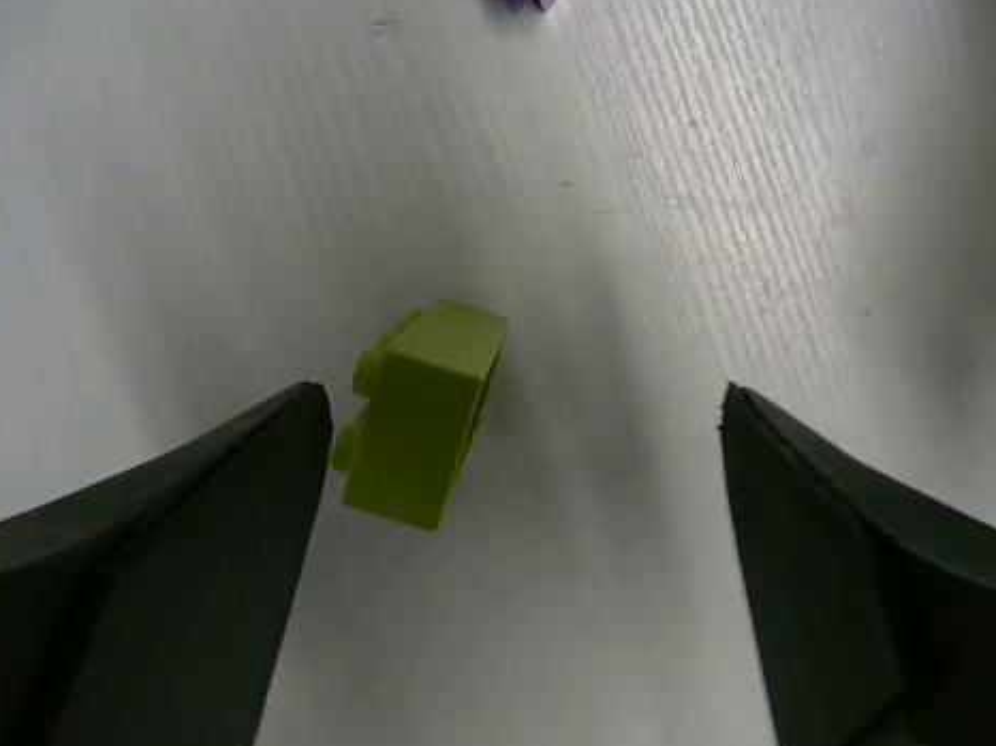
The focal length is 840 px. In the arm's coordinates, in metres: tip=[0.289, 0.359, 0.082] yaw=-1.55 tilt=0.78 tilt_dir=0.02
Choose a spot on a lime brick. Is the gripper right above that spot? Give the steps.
Lime brick: pixel (422, 411)
Spot straight below the gripper: (535, 347)
Gap right in the image: about -0.018 m
Gap up in the image: about -0.003 m
Image right, in the arm's axes = (cos(yaw), sin(yaw)) = (cos(-1.55), sin(-1.55)) = (0.021, -1.000)
Image up, in the arm's axes = (-sin(yaw), cos(yaw)) = (1.000, 0.021)
Move = gap right * image right + gap up * image up = -0.018 * (0.021, -1.000) + (-0.003) * (1.000, 0.021) = (-0.003, 0.018) m
Goal = tip + move = (0.289, 0.359) + (-0.003, 0.018) = (0.286, 0.377) m
Distance to move = sqrt((-0.003)^2 + 0.018^2) = 0.018 m
Lined up (within 0.02 m)? 0.018 < 0.02, so yes
